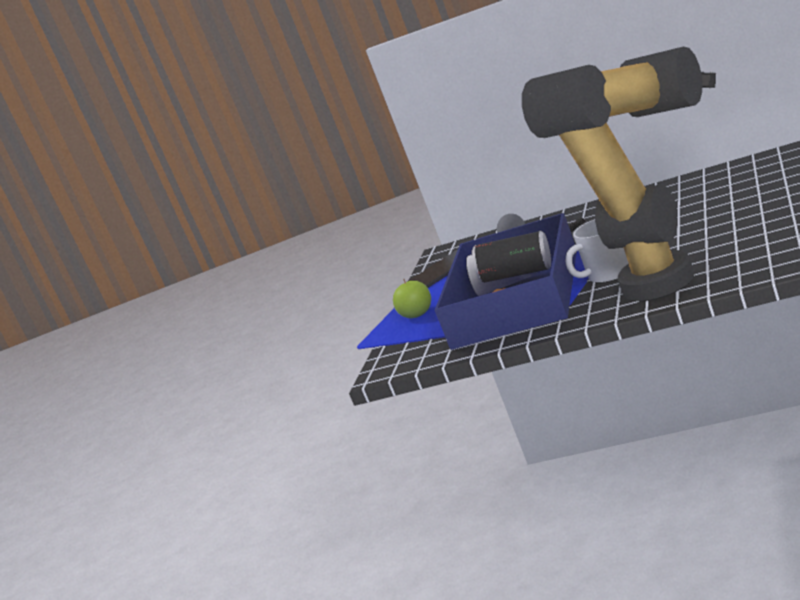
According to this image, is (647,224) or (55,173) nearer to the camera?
(647,224)

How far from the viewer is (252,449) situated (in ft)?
11.804

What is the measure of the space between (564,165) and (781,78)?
1.538ft

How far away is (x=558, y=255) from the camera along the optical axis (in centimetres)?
198.3

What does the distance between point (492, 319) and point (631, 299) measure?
22.2cm

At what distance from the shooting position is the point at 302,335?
14.378 feet

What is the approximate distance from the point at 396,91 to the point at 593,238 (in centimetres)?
77.8

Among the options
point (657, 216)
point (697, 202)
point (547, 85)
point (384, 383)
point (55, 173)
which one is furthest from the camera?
point (55, 173)

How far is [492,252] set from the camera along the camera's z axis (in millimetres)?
2021

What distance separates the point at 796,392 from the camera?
2666 millimetres

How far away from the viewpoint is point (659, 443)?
108.35 inches

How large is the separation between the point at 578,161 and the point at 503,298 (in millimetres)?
266

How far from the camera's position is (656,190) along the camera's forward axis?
71.57 inches

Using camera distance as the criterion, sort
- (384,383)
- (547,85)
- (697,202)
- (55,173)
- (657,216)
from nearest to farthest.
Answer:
1. (547,85)
2. (657,216)
3. (384,383)
4. (697,202)
5. (55,173)

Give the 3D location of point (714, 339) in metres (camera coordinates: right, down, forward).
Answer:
(0.694, 0.087, 2.656)

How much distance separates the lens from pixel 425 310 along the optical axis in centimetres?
214.9

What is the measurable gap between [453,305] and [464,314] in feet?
0.076

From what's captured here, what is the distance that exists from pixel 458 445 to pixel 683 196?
111.6cm

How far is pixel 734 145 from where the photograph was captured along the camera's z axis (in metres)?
2.473

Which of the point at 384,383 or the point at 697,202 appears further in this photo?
the point at 697,202

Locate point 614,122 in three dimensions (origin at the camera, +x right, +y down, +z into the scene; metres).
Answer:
(0.447, -0.370, 2.506)

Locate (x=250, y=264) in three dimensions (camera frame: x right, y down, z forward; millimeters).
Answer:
(-693, -165, 5584)
